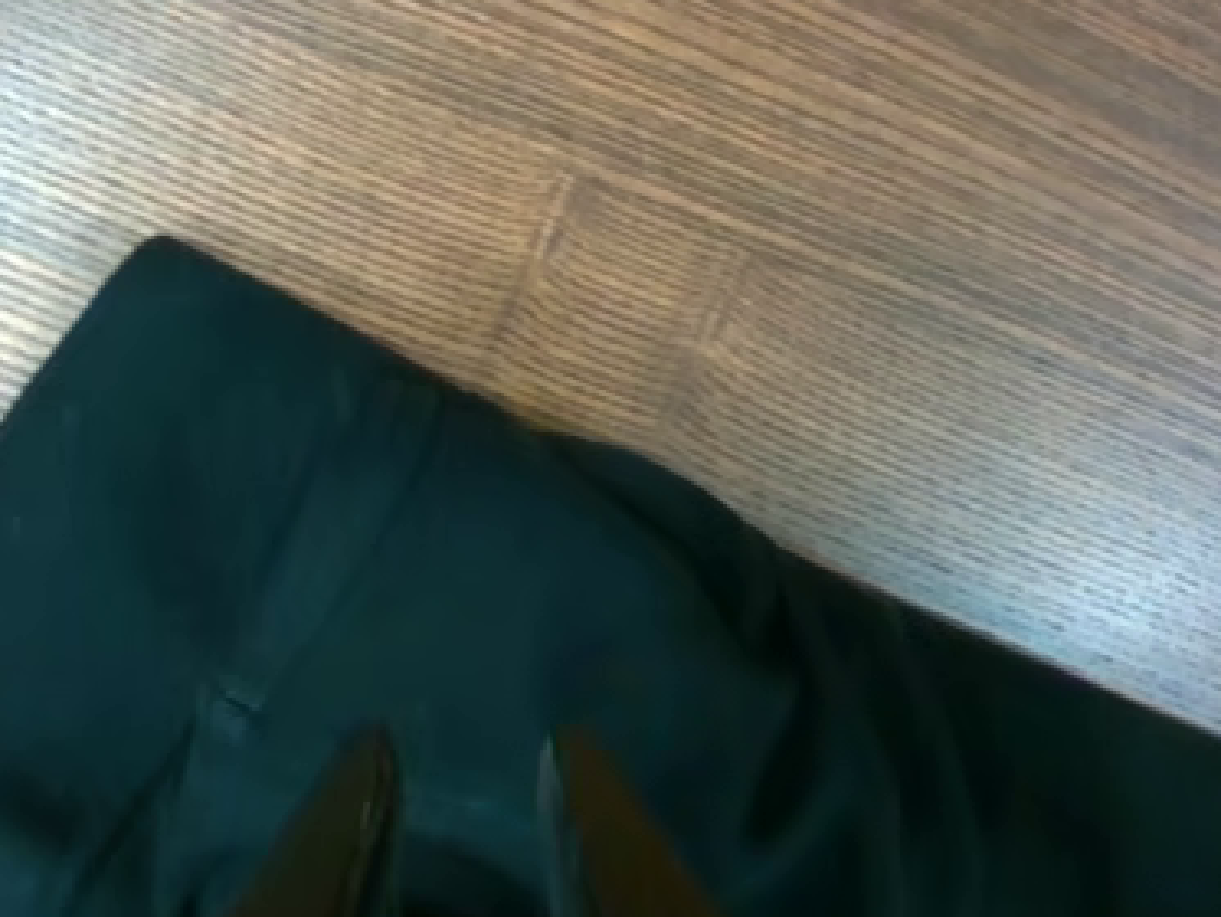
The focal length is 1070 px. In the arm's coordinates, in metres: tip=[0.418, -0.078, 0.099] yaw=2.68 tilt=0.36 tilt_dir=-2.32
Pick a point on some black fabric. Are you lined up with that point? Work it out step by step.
Black fabric: pixel (410, 561)
Going straight down, the gripper lands at: (415, 519)
Gap right in the image: about 0.000 m
Gap up in the image: about -0.008 m
Image right, in the arm's axes = (cos(yaw), sin(yaw)) = (cos(2.68), sin(2.68)) = (-0.895, 0.445)
Image up, in the arm's axes = (-sin(yaw), cos(yaw)) = (-0.445, -0.895)
Move = gap right * image right + gap up * image up = 0.000 * (-0.895, 0.445) + (-0.008) * (-0.445, -0.895) = (0.004, 0.007) m
New position = tip + move = (0.418, -0.078) + (0.004, 0.007) = (0.422, -0.071) m
Length of the move = sqrt(0.004^2 + 0.007^2) = 0.008 m
Lined up (within 0.02 m)? 0.008 < 0.02, so yes
